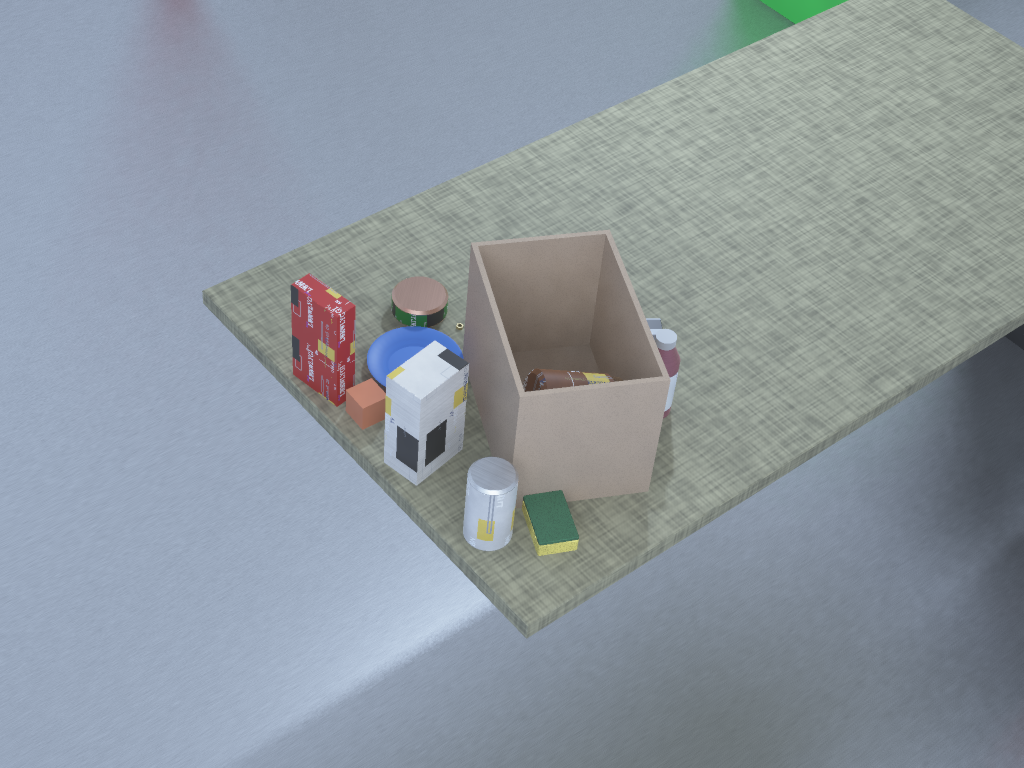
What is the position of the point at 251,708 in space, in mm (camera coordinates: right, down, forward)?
(-483, 602, 3141)

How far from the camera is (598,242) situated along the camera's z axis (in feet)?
7.833

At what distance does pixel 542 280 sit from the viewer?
2.416m

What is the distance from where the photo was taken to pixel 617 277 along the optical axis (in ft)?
7.694

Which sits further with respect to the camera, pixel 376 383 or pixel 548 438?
pixel 376 383

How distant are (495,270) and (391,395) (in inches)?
10.40

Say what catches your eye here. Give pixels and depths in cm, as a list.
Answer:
- can (419,302): 252.3 cm

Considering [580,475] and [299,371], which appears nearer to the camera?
[580,475]

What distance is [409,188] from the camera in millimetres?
4234

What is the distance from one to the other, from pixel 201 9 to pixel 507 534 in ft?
9.527

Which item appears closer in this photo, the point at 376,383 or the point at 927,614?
the point at 376,383

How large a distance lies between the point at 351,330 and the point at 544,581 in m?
0.438

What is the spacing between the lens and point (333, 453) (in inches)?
141.62

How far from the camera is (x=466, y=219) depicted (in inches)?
107.04

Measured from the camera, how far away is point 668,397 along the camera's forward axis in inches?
94.94

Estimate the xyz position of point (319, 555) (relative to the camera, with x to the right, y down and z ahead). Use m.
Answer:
(-0.387, 0.344, 3.403)

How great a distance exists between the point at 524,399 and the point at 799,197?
0.881 metres

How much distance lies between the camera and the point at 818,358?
2553 millimetres
